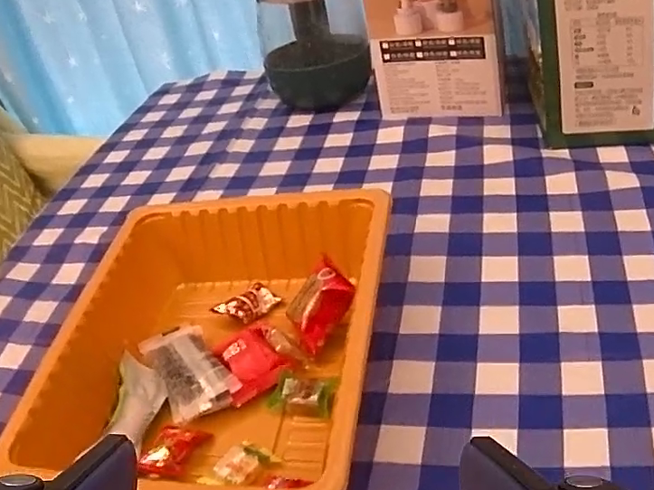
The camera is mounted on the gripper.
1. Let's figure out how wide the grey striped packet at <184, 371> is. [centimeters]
4.0
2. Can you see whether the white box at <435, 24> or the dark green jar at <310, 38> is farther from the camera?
dark green jar
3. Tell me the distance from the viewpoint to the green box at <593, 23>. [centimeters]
52.3
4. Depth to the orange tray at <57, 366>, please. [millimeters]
426
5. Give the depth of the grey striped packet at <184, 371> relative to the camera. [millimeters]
450
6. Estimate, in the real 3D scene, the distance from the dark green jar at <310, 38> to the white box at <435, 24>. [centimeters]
16.0
